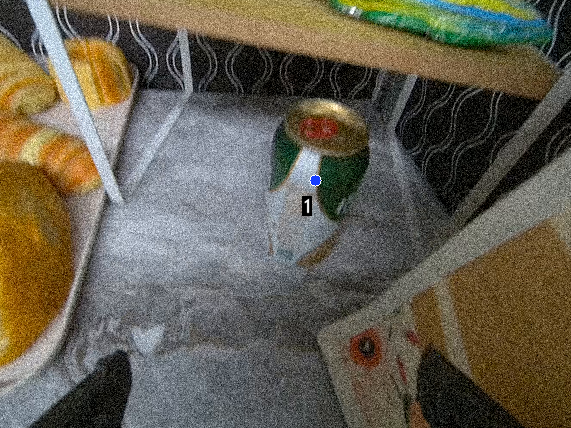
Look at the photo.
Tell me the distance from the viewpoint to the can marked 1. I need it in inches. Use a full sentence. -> The camera sees the can marked 1 at a depth of 6.8 inches.
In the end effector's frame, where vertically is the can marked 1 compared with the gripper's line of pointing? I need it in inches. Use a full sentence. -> In the eye-in-hand camera, the up/down gap between the gripper's aim and the can marked 1 is 0.8 inches up.
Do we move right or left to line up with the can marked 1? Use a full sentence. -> To reach the can marked 1, the hand has to go right.
